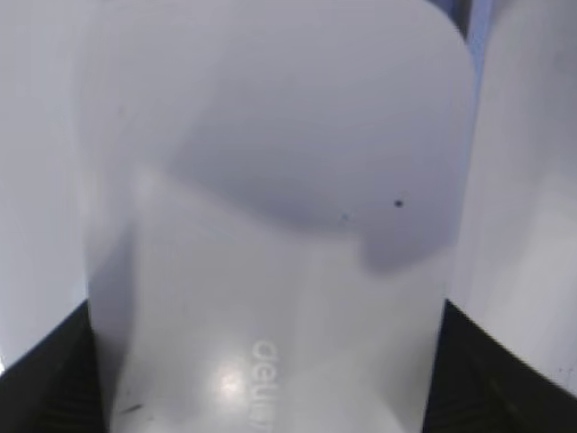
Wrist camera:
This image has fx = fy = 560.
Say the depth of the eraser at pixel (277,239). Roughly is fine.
9 centimeters
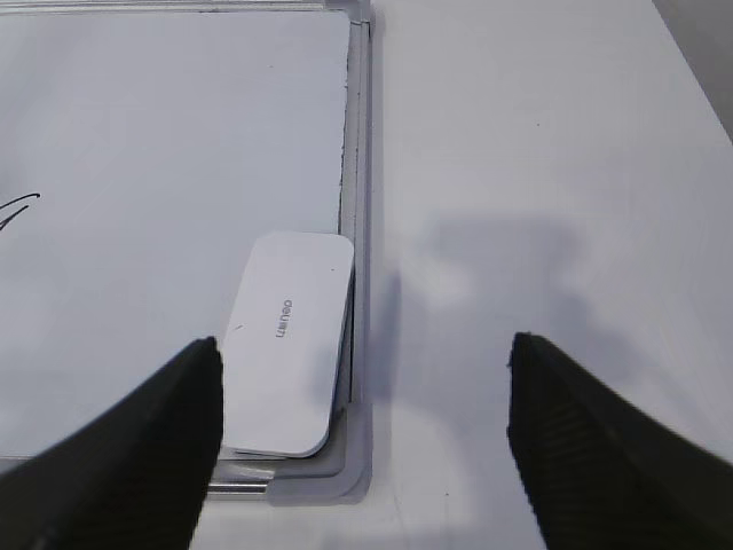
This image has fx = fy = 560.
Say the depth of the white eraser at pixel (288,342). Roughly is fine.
29 centimeters
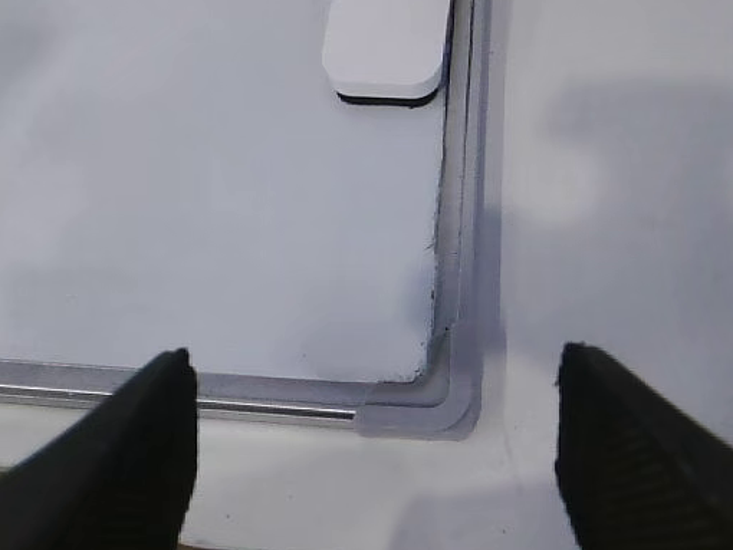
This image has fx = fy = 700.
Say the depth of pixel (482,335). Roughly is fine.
31 centimeters
